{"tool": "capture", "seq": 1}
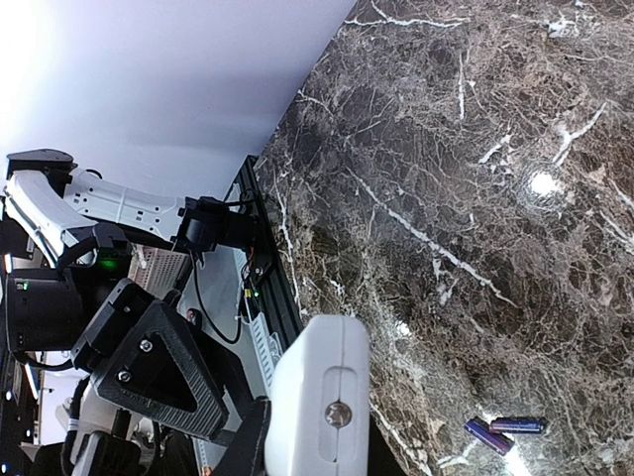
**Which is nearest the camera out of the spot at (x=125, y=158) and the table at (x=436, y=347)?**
the table at (x=436, y=347)

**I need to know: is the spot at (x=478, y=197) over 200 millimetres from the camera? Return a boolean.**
true

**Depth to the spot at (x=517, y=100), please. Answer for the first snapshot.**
249 millimetres

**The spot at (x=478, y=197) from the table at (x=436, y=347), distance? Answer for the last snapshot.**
138 millimetres

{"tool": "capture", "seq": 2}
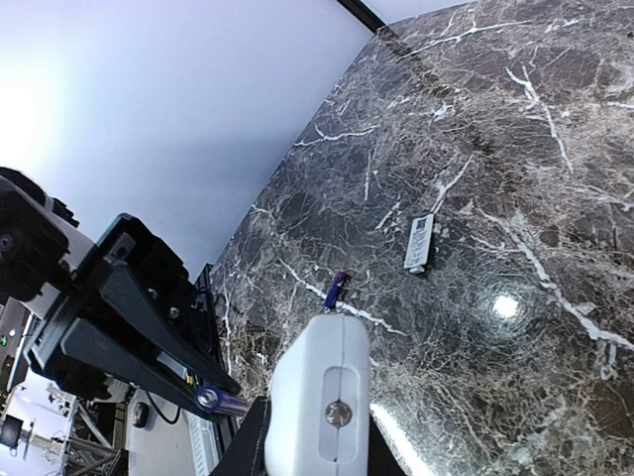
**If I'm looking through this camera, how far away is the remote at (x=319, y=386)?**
61 millimetres

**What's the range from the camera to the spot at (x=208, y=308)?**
642 millimetres

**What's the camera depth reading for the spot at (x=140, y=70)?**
594 millimetres

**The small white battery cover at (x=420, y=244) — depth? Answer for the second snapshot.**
291 millimetres

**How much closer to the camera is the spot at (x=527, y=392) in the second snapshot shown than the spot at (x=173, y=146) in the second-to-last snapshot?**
495 millimetres

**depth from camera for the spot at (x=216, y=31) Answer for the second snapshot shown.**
615 millimetres

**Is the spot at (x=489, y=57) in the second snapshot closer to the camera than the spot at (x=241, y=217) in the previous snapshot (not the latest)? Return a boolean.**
true

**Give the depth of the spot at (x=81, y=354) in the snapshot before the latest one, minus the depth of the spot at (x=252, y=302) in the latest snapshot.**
-359 millimetres

